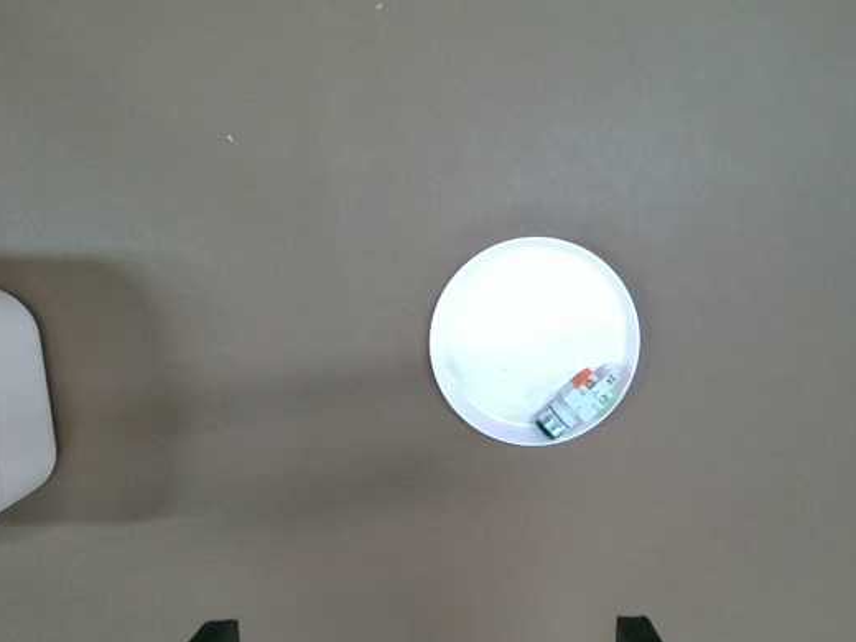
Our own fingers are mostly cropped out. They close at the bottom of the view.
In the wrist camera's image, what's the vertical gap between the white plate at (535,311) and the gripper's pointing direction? up by 8.8 centimeters
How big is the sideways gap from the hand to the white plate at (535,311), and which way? right by 7.2 centimeters
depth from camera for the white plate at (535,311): approx. 57.0 centimeters
